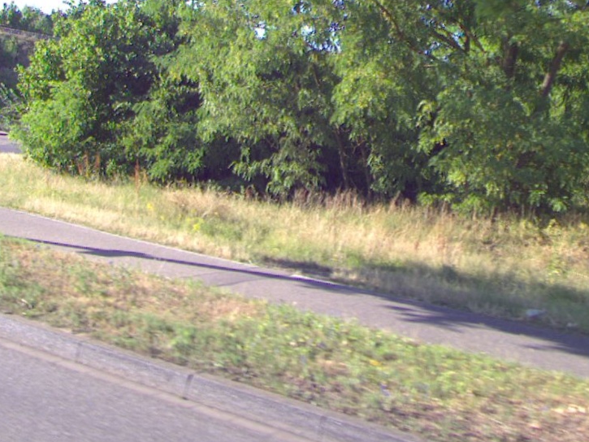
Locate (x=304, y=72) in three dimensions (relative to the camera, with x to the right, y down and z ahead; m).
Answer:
(0.23, -3.62, 20.16)

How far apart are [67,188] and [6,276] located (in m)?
11.8

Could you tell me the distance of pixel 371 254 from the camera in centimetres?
1229

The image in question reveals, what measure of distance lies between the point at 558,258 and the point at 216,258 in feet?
16.1

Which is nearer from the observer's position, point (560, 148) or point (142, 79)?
point (560, 148)

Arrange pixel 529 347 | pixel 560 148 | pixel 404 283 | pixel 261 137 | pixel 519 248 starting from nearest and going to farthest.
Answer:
pixel 529 347 → pixel 404 283 → pixel 560 148 → pixel 519 248 → pixel 261 137

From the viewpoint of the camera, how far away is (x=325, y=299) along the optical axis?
8774mm

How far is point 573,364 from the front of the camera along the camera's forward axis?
7.22 meters

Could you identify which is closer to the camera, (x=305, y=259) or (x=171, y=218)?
(x=305, y=259)

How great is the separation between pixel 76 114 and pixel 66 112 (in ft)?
1.28

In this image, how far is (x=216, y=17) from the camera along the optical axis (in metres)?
17.2

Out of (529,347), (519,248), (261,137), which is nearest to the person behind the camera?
(529,347)

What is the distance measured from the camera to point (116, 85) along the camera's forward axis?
21.0 meters

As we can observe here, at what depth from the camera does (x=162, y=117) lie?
20292mm

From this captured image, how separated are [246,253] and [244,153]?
8553 mm

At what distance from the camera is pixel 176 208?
13.9m

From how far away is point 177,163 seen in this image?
19.8 metres

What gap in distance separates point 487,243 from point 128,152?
9216 millimetres

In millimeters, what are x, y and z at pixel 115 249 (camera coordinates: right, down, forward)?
(-2354, 361, 10497)

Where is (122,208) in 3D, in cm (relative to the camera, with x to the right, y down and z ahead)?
(-316, -22, 1454)

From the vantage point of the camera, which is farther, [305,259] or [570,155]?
[570,155]

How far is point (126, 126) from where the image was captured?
66.9 feet

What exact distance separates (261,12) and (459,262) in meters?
7.50
